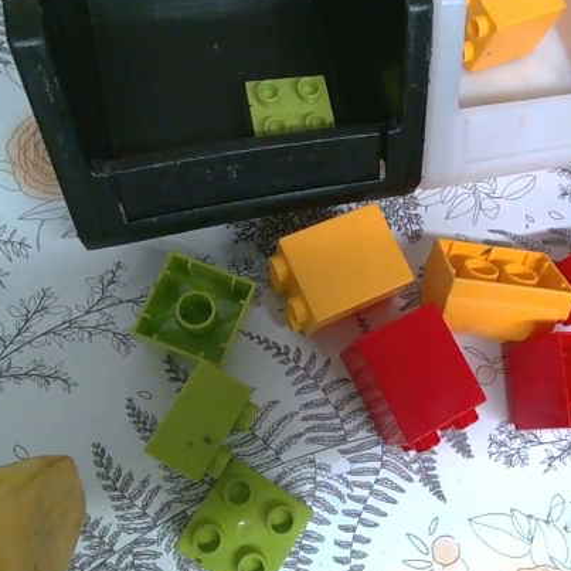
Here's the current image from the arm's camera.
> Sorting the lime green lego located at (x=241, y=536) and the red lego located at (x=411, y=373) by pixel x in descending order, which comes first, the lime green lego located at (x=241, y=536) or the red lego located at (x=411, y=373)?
the red lego
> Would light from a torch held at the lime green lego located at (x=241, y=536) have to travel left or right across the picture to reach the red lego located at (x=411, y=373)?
right
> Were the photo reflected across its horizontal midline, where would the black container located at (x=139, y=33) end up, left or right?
left
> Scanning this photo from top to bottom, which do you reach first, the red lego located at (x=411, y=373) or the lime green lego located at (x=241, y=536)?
the red lego
